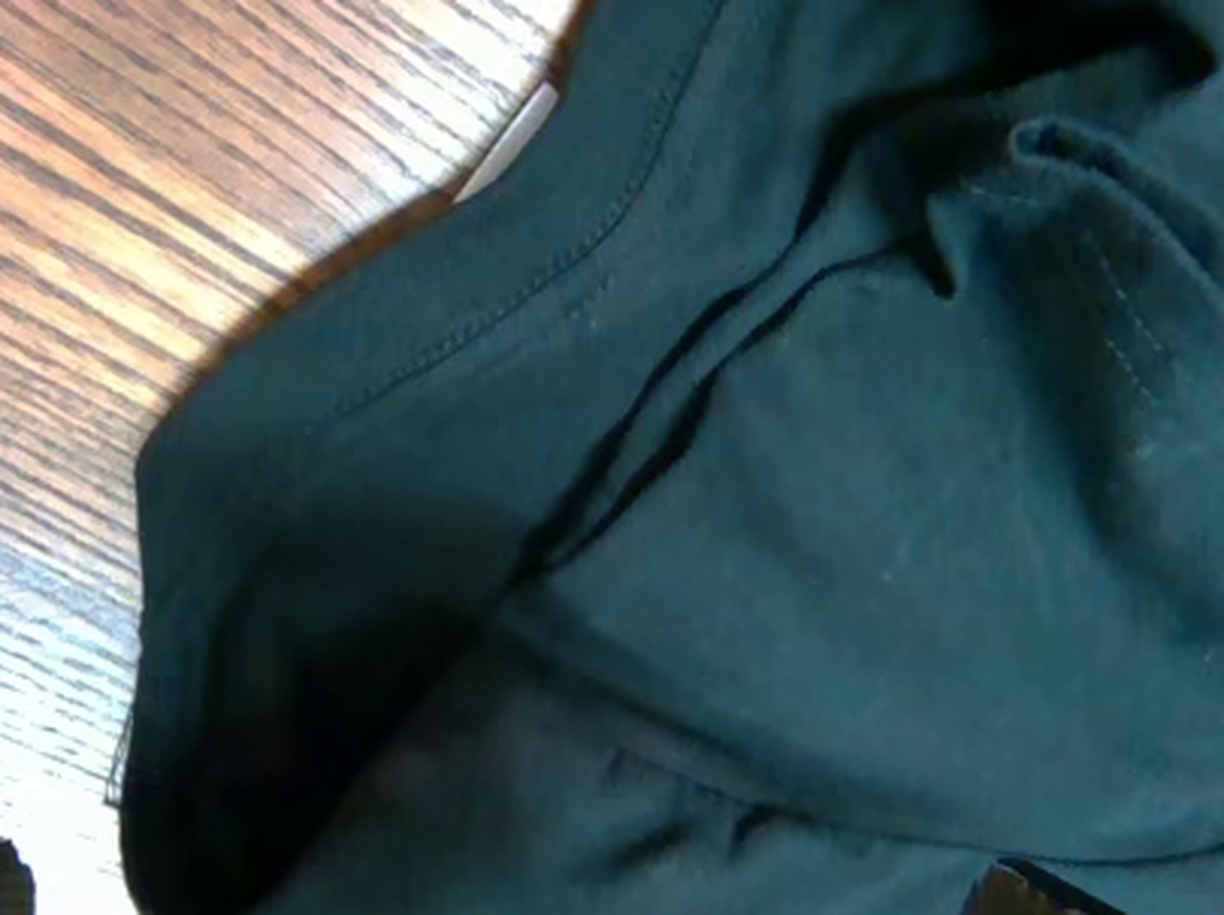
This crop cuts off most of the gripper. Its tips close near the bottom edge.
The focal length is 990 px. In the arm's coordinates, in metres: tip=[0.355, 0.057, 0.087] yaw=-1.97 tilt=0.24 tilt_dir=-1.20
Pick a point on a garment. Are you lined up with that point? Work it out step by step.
Garment: pixel (805, 532)
Going straight down, the gripper lands at: (411, 584)
Offset right in the picture ≈ 0.076 m
Offset up in the picture ≈ 0.008 m
Picture right, in the arm's axes = (cos(yaw), sin(yaw)) = (cos(-1.97), sin(-1.97)) = (-0.389, -0.921)
Picture up, in the arm's axes = (-sin(yaw), cos(yaw)) = (0.921, -0.389)
Move = offset right · picture right + offset up · picture up = 0.076 · (-0.389, -0.921) + 0.008 · (0.921, -0.389) = (-0.022, -0.073) m
New position = tip + move = (0.355, 0.057) + (-0.022, -0.073) = (0.333, -0.016) m
Distance to move = √((-0.022)² + (-0.073)²) = 0.076 m
Lined up (within 0.02 m)? 0.076 ≥ 0.02, so no
